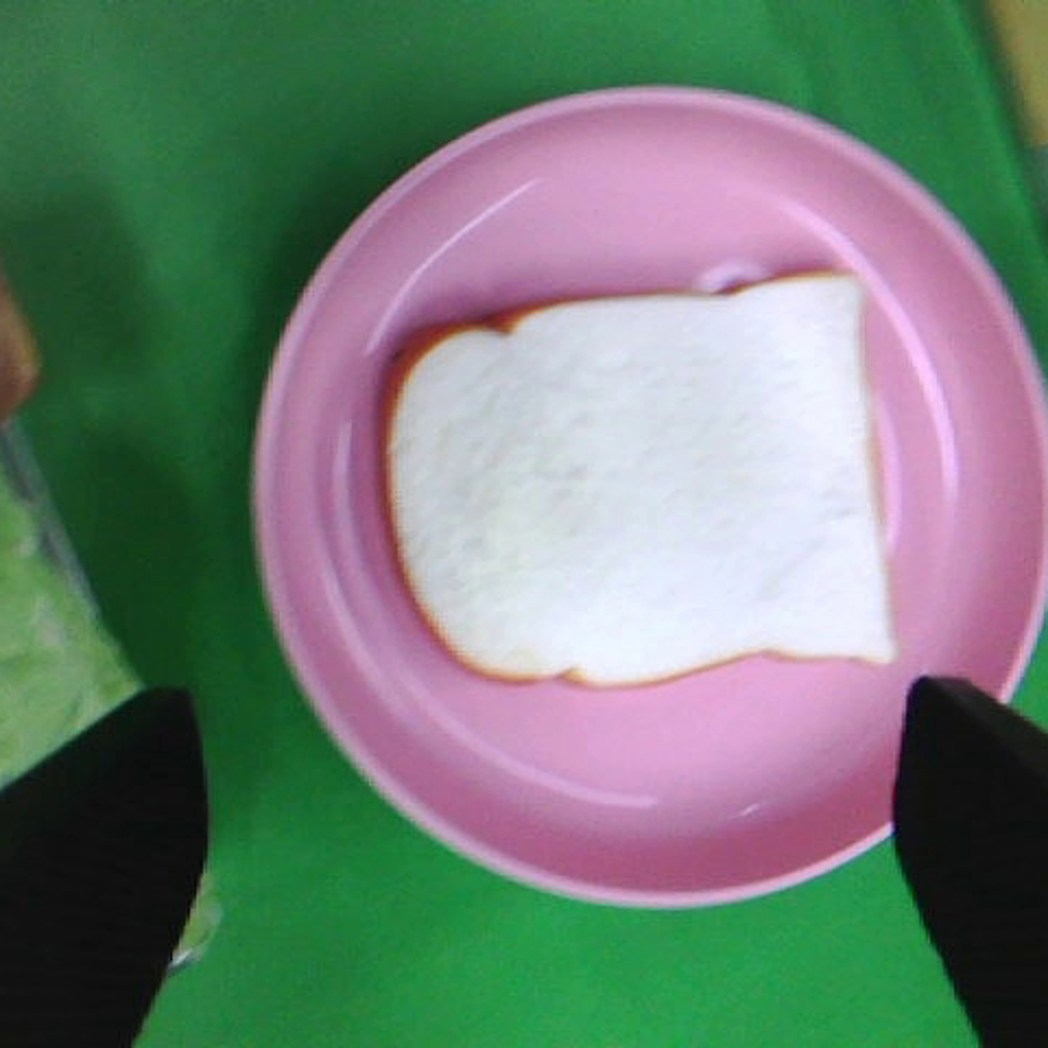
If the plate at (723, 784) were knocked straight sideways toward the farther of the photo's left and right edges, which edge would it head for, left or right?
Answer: left
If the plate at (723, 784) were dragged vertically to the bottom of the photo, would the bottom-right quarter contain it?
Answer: yes
